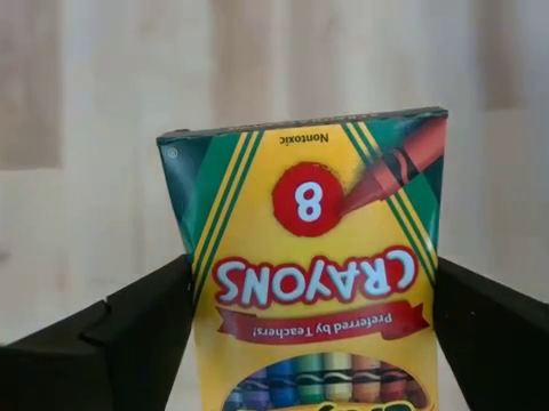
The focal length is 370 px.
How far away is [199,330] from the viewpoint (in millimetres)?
95

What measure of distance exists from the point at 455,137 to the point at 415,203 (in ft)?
0.58

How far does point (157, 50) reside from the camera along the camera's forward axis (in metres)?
0.22

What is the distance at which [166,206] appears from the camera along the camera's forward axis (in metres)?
0.22

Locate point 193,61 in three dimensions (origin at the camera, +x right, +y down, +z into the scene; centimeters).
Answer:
(-4.8, -8.7, 22.3)

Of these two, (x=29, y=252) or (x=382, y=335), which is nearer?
(x=382, y=335)

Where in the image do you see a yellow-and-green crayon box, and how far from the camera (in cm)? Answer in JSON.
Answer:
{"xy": [311, 263], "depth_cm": 9.1}

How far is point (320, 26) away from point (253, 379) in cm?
21.1

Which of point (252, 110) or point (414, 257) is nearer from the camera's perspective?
point (414, 257)

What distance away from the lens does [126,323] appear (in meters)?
0.07

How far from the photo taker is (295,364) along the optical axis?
96mm

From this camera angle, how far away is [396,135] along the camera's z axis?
0.286ft

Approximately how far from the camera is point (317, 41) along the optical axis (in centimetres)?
23.2

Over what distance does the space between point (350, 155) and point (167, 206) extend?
0.15m

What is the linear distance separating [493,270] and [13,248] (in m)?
0.29

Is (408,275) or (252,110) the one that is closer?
(408,275)

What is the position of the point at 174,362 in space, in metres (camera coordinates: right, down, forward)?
(-0.024, 0.037, 0.087)

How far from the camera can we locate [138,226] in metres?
0.21
